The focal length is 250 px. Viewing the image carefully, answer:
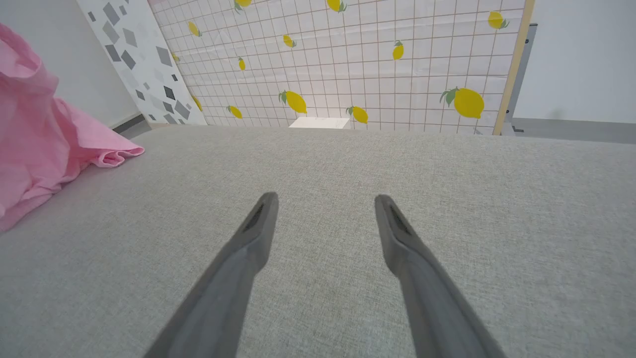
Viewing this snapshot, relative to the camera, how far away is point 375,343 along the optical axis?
0.14 m

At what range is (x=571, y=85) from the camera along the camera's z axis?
0.70 m

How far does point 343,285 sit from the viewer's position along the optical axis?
0.548ft

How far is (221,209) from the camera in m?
0.25

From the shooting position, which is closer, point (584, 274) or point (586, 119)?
point (584, 274)

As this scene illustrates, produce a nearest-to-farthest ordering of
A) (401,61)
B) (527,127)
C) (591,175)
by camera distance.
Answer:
1. (591,175)
2. (401,61)
3. (527,127)

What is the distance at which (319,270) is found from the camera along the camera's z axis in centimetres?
17.9

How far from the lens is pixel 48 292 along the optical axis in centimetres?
21.2

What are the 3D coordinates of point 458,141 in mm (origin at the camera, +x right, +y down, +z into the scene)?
(165, -41, 289)

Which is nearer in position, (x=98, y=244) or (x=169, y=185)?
(x=98, y=244)

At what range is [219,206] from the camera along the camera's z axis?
10.04 inches

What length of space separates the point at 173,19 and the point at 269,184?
40.92 inches

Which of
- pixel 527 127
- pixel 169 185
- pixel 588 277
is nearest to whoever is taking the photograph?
pixel 588 277

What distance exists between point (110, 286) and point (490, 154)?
0.38 m

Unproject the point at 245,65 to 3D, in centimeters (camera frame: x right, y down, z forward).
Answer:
(-27.7, -42.4, 92.8)

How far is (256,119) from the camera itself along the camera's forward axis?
42.43 inches

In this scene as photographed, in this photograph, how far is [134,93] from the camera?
4.412ft

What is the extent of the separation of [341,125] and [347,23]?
30.5 cm

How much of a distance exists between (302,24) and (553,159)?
742 millimetres

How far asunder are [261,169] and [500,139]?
28.4 cm

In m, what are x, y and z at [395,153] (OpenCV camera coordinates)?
(0.088, -0.027, 0.284)

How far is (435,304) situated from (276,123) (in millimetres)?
1034

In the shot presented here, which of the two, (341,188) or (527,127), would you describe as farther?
(527,127)
